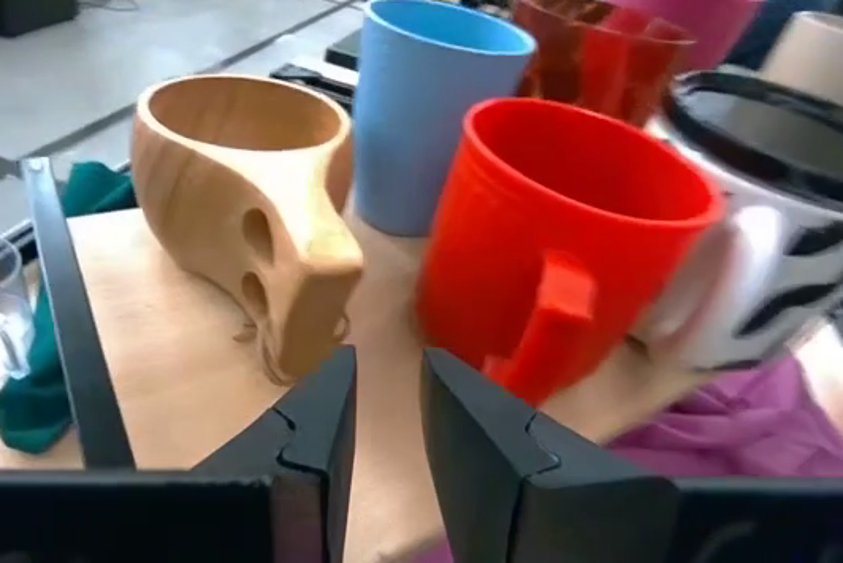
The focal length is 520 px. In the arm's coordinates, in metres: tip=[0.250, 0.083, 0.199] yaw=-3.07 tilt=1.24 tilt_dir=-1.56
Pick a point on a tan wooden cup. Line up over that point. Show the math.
Tan wooden cup: at (254, 206)
Where the gripper would land: (347, 522)
Error right in the picture ≈ -0.040 m
Error up in the picture ≈ 0.071 m
Picture right, in the arm's axes = (cos(yaw), sin(yaw)) = (cos(-3.07), sin(-3.07)) = (-0.997, -0.072)
Picture up, in the arm's axes = (-sin(yaw), cos(yaw)) = (0.072, -0.997)
Move = error right * picture right + error up * picture up = -0.040 * (-0.997, -0.072) + 0.071 * (0.072, -0.997) = (0.045, -0.068) m
New position = tip + move = (0.250, 0.083) + (0.045, -0.068) = (0.295, 0.015) m
Distance to move = sqrt(0.045^2 + (-0.068)^2) = 0.082 m
Lined up to begin with (within 0.02 m)? 0.082 >= 0.02, so no
